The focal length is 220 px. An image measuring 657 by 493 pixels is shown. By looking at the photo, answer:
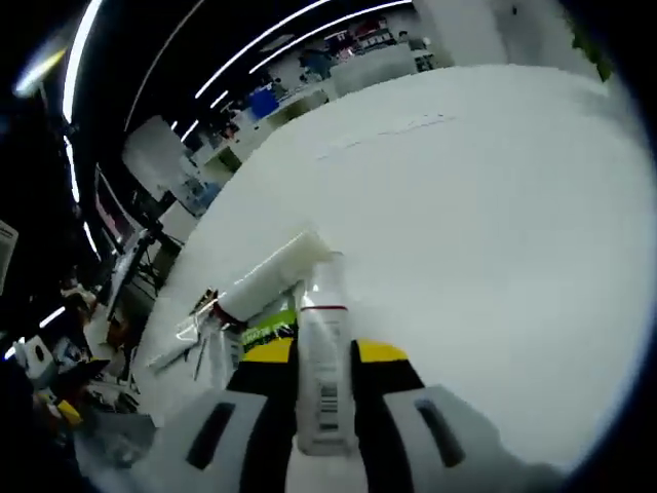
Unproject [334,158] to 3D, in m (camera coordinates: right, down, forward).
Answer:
(0.014, -0.155, 0.363)

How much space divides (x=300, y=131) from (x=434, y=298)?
2.226 feet

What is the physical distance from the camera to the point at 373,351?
0.302 ft

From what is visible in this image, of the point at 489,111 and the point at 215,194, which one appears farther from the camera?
the point at 215,194

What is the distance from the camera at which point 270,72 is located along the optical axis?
391.6 centimetres

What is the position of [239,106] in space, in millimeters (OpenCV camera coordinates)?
(-2144, -3443, 4200)

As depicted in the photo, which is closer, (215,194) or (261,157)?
(261,157)

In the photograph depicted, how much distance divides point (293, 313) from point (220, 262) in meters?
0.223

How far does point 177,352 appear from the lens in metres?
0.237

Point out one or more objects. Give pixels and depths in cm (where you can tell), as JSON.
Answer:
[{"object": "green-labelled pack", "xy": [265, 331], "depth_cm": 19.0}, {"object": "white tube", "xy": [269, 275], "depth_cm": 19.6}, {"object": "small clear bottle", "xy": [320, 361]}, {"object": "white desk", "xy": [493, 205], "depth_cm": 14.9}]

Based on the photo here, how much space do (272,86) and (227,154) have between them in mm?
2532

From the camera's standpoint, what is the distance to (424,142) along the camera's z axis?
0.261 m

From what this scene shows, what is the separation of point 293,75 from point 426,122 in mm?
5576

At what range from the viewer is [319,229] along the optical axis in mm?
253

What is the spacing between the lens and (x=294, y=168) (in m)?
0.432

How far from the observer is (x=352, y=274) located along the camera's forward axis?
0.189 m

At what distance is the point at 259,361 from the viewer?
86 millimetres

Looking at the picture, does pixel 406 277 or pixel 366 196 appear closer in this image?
pixel 406 277
